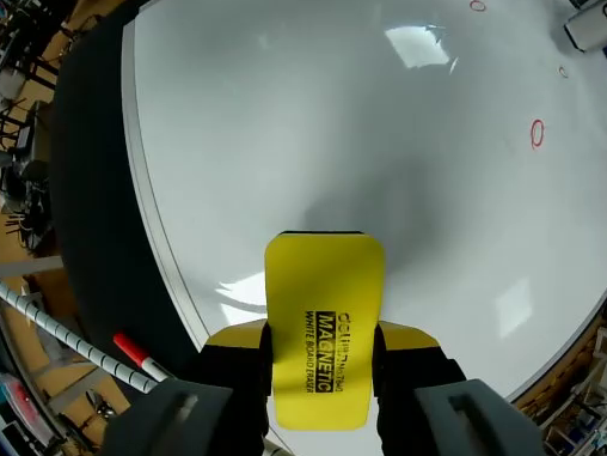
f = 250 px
Question: Checking: how far is the spot at pixel (436, 218) from my camera right now (mm)? A rough figure will do.
Answer: About 158 millimeters

Question: How far into the scene is the spot at pixel (476, 72), counting from the camera (mm)? A rough figure will do.
Answer: About 150 millimeters

Question: How far is the spot at pixel (398, 65) from me, looking through this camera (mm)? A rough figure will do.
Answer: About 155 millimeters

Question: Let me know how far beyond the spot at pixel (280, 365) the spot at pixel (501, 184) sits along the viewing direction. Use mm. A rough figure will do.
Answer: About 57 millimeters

